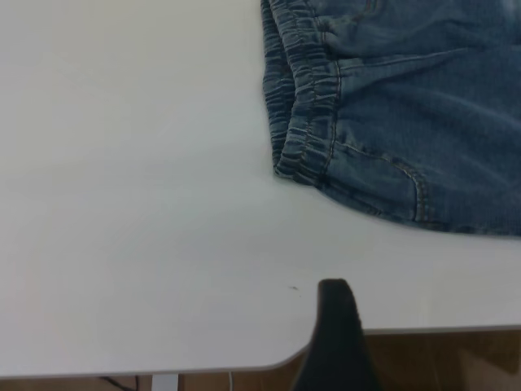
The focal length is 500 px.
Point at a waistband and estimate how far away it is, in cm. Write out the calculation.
Position in the image: (301, 83)
Endpoints: (265, 92), (340, 91)
Apparent span = √((340 − 265)² + (92 − 91)²) = 75 px
Physical span ≈ 6.7 cm
Depth = focal length × physical span ÷ apparent span = 500 × 6.7 ÷ 75 = 44.7 cm
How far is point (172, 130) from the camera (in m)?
0.45
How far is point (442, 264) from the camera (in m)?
0.40
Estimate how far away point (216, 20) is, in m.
0.49
